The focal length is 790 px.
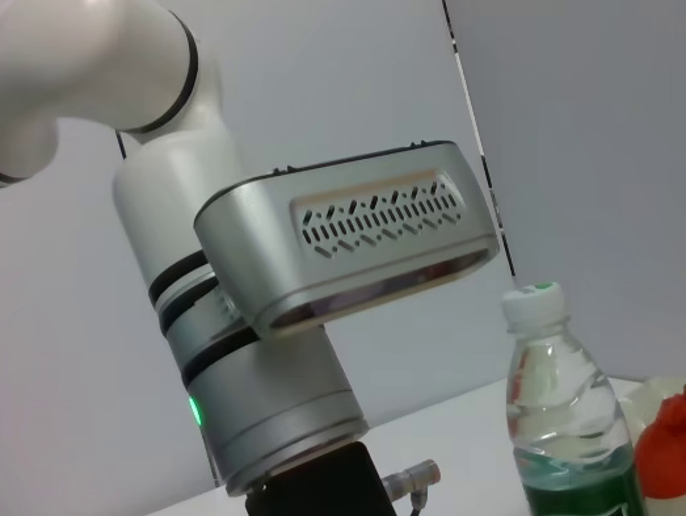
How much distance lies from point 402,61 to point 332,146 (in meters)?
0.134

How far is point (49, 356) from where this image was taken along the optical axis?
32.39 inches

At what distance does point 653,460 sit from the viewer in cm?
49.7

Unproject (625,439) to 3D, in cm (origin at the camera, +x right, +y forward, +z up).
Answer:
(14.3, 40.2, -9.2)

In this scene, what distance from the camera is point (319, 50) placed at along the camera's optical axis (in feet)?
2.956

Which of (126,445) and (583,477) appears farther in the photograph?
(126,445)

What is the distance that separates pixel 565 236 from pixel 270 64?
0.376 meters

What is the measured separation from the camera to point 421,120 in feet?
3.073

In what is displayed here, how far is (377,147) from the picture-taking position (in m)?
0.921

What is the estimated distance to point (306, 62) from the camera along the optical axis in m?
0.896

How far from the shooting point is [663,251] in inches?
28.64

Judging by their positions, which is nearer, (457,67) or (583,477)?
(583,477)

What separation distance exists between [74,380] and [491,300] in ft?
1.571

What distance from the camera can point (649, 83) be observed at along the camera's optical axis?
0.683m

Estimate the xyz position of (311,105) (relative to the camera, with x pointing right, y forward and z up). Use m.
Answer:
(-0.035, 0.898, 0.172)

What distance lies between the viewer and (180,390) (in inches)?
33.97

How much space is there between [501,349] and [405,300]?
0.139 metres

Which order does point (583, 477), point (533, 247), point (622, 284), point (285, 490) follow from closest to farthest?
point (285, 490) < point (583, 477) < point (622, 284) < point (533, 247)

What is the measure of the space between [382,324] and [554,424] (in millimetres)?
531

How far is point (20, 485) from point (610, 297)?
24.54 inches

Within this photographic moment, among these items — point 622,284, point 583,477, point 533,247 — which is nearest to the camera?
point 583,477

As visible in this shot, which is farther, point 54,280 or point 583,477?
point 54,280

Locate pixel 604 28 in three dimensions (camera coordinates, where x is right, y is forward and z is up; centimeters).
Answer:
(23.8, 71.6, 20.9)
